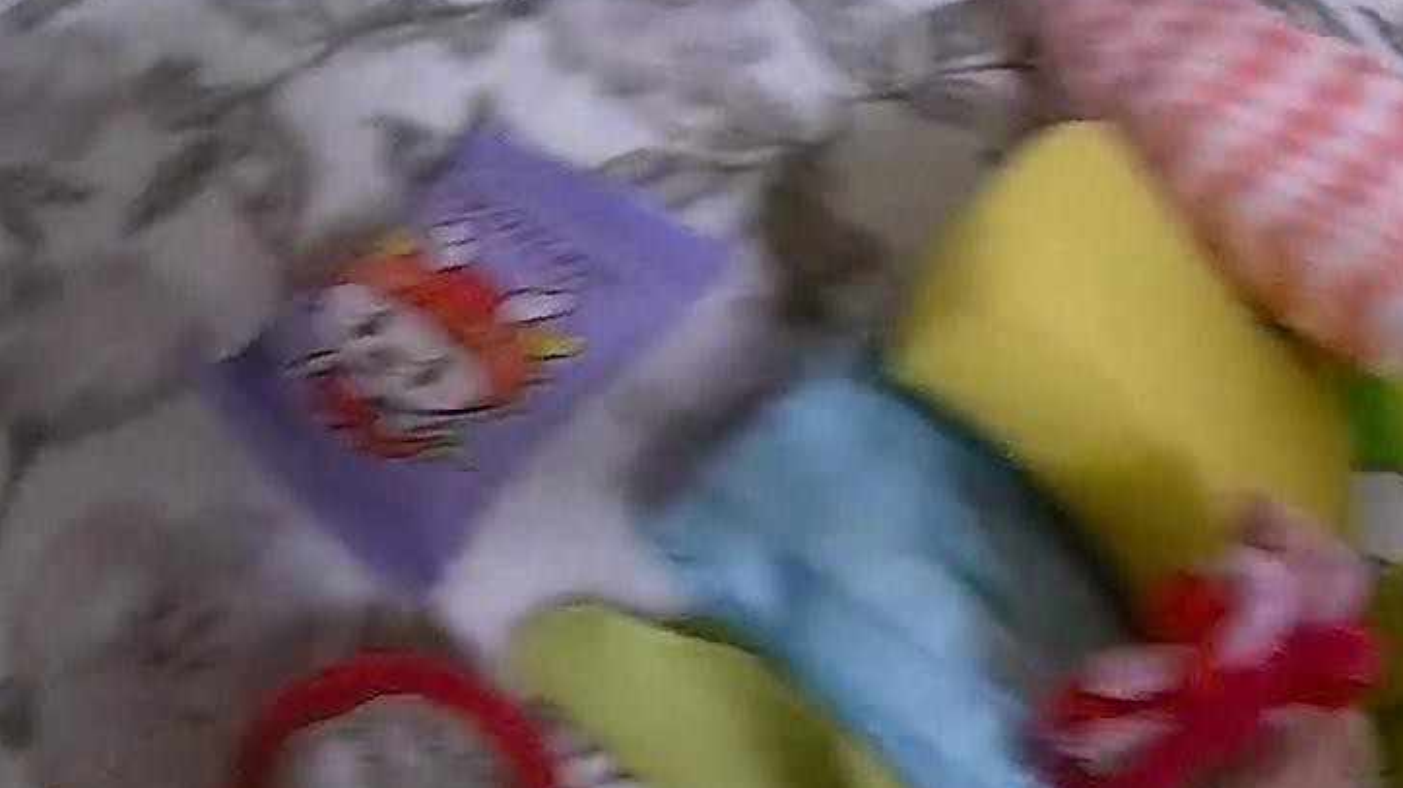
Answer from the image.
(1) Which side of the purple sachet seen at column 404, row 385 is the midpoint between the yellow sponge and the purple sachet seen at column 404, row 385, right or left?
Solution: right
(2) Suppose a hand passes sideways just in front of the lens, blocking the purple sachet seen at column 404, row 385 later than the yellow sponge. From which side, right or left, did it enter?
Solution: right
